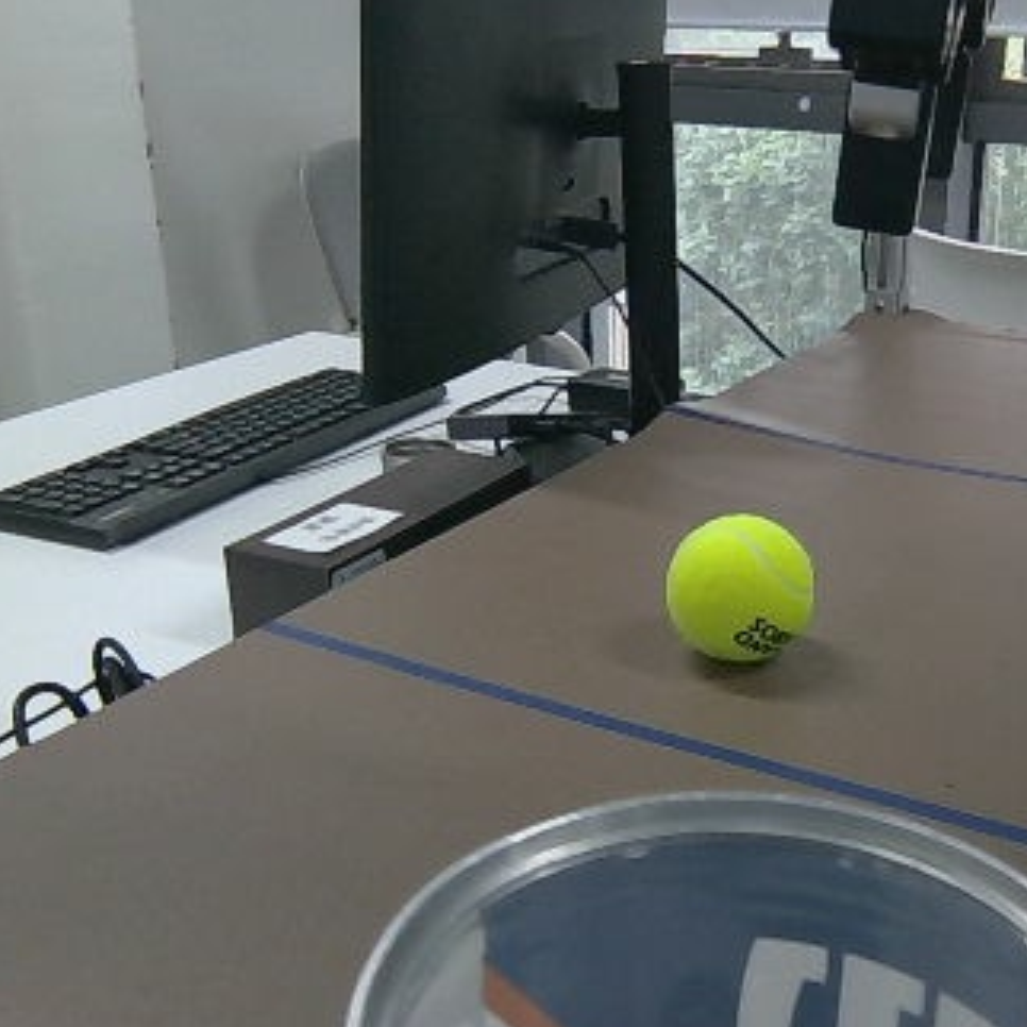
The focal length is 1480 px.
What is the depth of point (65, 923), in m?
0.50
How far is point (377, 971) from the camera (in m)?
0.14
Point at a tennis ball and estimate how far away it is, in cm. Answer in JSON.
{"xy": [741, 575], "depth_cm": 66.3}
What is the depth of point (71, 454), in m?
1.26
